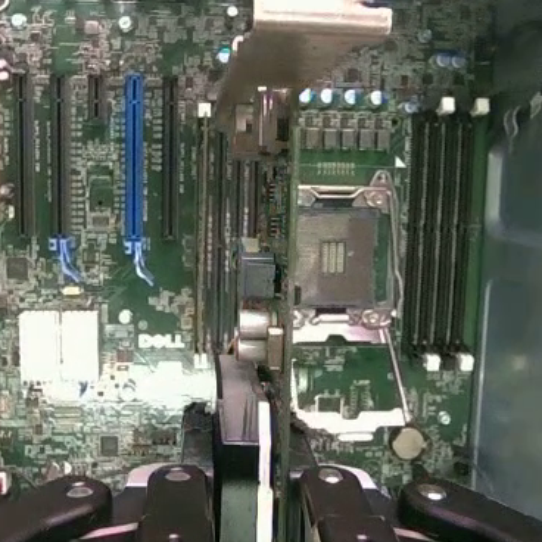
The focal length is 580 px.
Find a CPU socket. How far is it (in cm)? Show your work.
Pixel: (345, 265)
Edges: (344, 186), (344, 338)
Apparent span = 338 - 186 = 152 px
Actual span ≈ 8.8 cm
Depth = focal length * actual span / apparent span = 580 * 8.8 / 152 = 33.6 cm
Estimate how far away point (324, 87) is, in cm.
33.1
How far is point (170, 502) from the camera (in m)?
0.095
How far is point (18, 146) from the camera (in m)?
0.315
